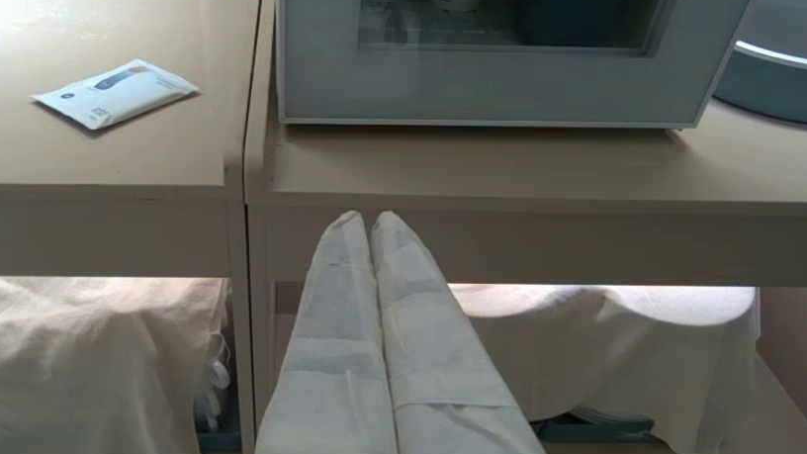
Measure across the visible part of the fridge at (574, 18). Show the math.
Real size: about 37.5 cm
Edges: (279, 18), (743, 18)
Apparent size = 743 - 279 = 464 px
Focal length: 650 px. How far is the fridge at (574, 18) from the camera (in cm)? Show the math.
Distance from the camera = focal length * real size / apparent size = 650 * 37.5 / 464 = 52.5 cm
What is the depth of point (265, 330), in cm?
63.1
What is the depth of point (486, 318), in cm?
78.1
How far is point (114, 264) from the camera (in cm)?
55.8
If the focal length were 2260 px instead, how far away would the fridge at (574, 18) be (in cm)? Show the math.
Distance from the camera = focal length * real size / apparent size = 2260 * 37.5 / 464 = 182.7 cm
